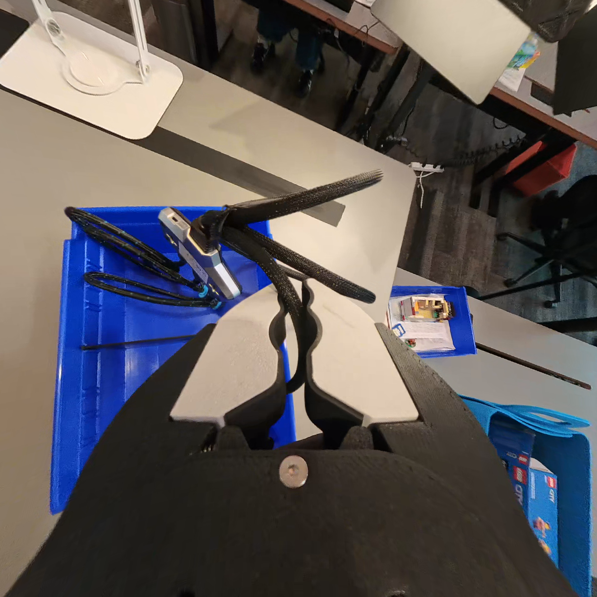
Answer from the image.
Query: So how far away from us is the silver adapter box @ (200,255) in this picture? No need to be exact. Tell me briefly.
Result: The estimated depth of the silver adapter box @ (200,255) from the camera is 0.16 m.
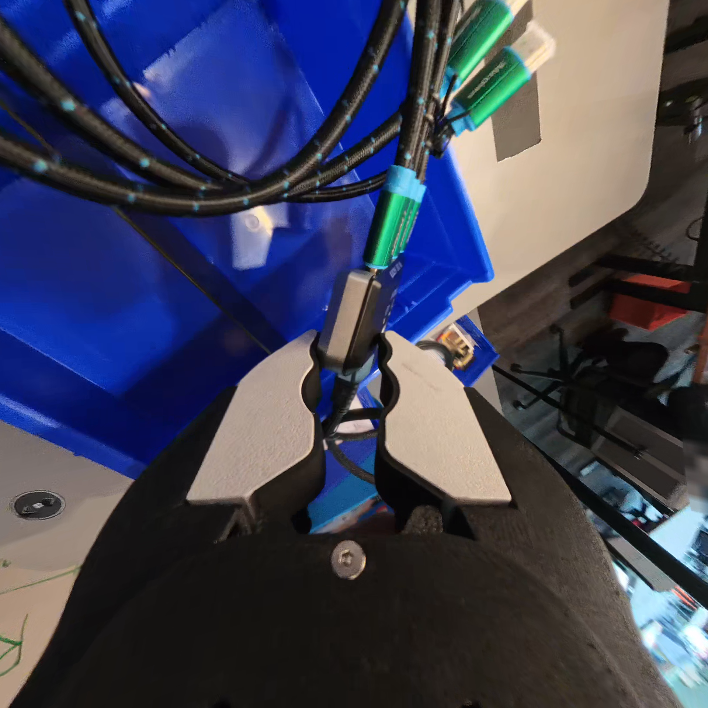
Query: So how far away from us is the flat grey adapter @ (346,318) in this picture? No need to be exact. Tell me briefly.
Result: The estimated depth of the flat grey adapter @ (346,318) from the camera is 0.11 m.
